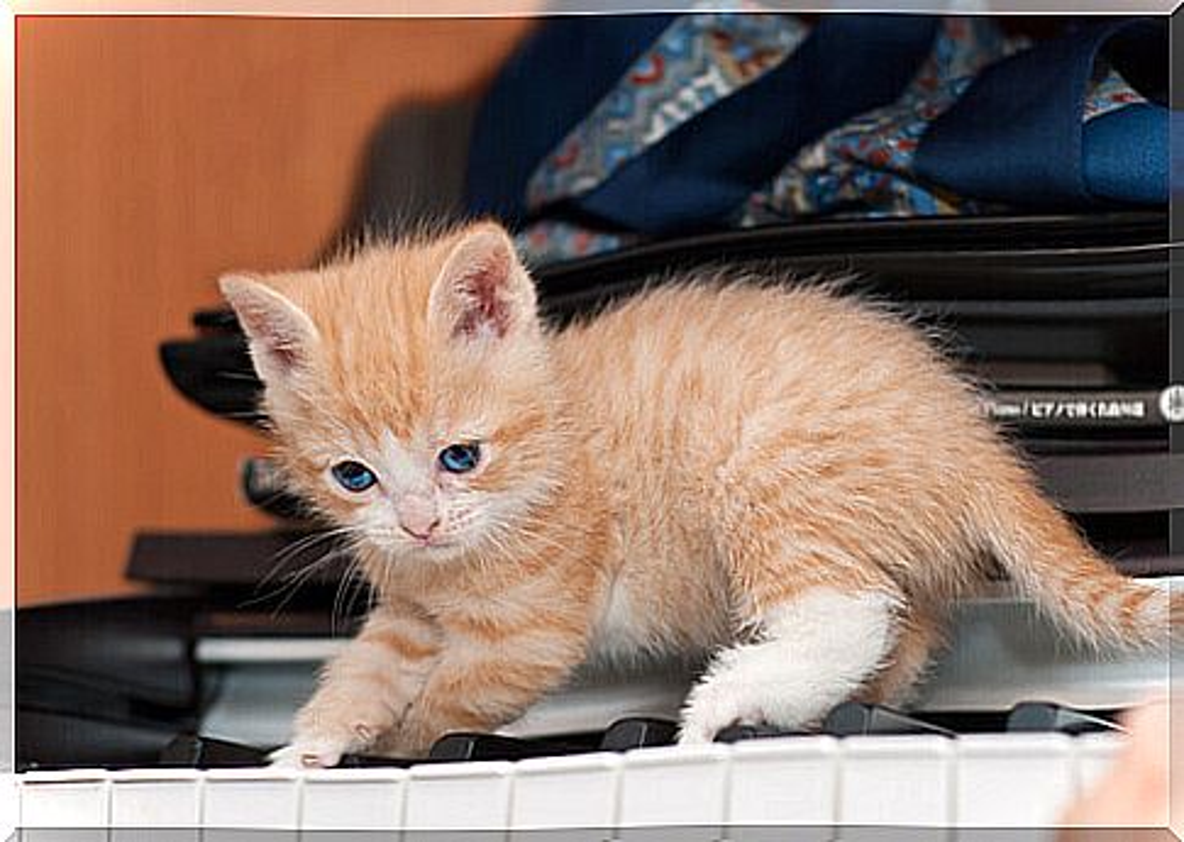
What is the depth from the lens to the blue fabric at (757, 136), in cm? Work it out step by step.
Edge pixels: (625, 230), (918, 16)
True span parallel to the image plane ≈ 10.6 cm
Apparent span = √((918 - 625)² + (230 - 16)²) = 363 px
Focal length ≈ 3190 px
Depth = focal length · true span / apparent span = 3190 · 10.6 / 363 = 93.2 cm
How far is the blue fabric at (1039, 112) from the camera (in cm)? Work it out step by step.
Edge pixels: (919, 142), (1169, 142)
True span parallel to the image plane ≈ 6.5 cm
Apparent span = 1169 - 919 = 250 px
Depth = focal length · true span / apparent span = 3190 · 6.5 / 250 = 82.9 cm
